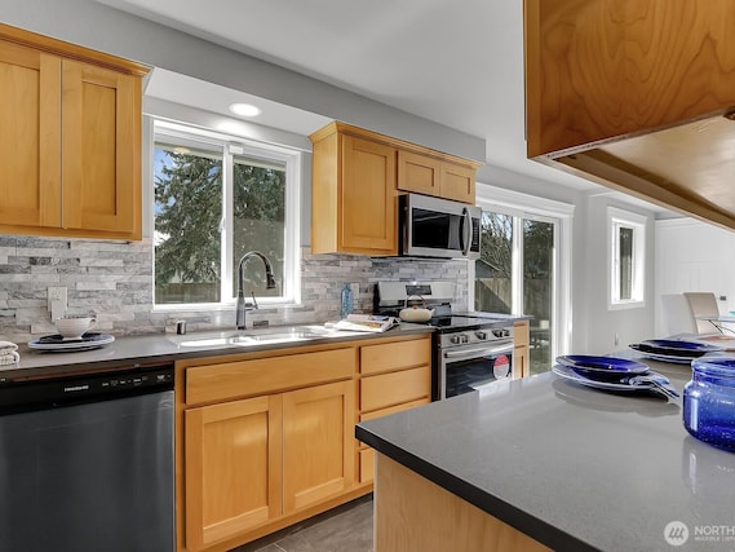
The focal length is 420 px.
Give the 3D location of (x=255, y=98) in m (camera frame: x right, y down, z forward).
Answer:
(-0.62, -0.98, 2.32)

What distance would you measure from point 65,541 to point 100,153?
5.05ft

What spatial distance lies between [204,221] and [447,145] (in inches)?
76.3

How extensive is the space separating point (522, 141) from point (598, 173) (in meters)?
3.17

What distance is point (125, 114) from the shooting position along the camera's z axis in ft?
6.28

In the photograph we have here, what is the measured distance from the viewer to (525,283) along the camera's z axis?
189 inches

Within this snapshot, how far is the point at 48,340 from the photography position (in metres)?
1.78

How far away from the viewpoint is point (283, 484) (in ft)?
6.76

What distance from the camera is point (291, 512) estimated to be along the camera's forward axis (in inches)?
82.0

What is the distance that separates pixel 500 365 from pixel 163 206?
251cm

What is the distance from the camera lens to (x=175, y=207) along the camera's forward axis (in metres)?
2.51

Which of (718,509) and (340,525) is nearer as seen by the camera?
(718,509)

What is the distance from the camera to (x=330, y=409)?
225cm

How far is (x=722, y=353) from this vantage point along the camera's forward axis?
1.54 meters

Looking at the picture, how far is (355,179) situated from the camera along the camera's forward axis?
9.13 feet

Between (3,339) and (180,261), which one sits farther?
(180,261)

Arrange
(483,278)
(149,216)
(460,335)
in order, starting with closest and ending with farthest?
1. (149,216)
2. (460,335)
3. (483,278)

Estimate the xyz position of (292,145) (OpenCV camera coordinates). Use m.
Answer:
(-0.51, -0.89, 2.86)

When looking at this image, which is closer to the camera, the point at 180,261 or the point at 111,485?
the point at 111,485

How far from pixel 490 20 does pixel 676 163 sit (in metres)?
1.65

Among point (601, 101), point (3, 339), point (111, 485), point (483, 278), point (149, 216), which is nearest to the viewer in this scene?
point (601, 101)

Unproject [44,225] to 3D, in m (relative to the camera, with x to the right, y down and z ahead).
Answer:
(-1.34, -0.21, 1.74)

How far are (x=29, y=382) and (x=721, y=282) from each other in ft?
25.0
